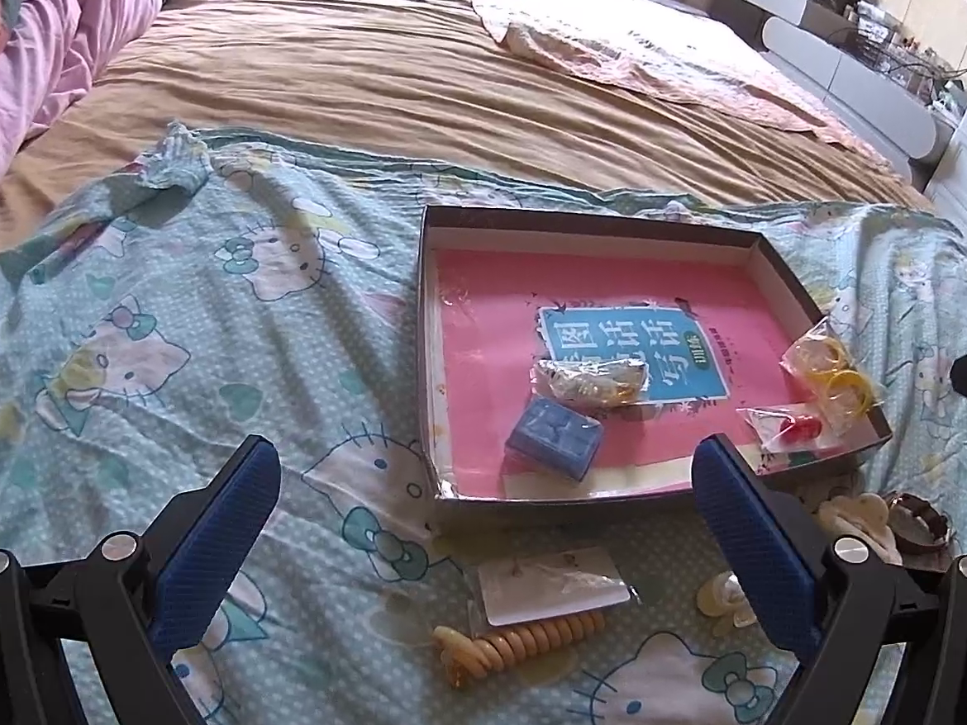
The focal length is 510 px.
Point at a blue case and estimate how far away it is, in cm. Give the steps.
Position in the image: (554, 438)
Opposite edges: (519, 419), (594, 456)
Apparent size = sqrt((594 - 519)^2 + (456 - 419)^2) = 84 px
Real size ≈ 4.2 cm
Distance from the camera = focal length * real size / apparent size = 510 * 4.2 / 84 = 25.5 cm
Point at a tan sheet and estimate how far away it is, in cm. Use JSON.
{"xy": [400, 66], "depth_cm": 66.5}
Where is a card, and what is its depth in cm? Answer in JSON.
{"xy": [554, 587], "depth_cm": 20.3}
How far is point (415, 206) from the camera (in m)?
0.419
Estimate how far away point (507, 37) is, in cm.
76.0
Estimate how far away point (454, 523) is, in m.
0.216
